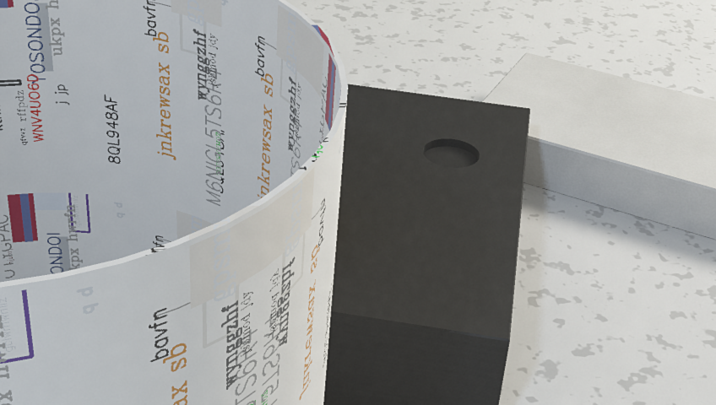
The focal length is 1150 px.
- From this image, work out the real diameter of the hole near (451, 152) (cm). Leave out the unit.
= 2
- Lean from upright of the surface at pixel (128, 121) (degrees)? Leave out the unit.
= 1
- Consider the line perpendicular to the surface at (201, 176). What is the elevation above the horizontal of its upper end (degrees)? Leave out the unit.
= 1
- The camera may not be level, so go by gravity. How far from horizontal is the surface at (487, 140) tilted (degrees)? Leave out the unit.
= 0
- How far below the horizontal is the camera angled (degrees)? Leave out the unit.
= 33
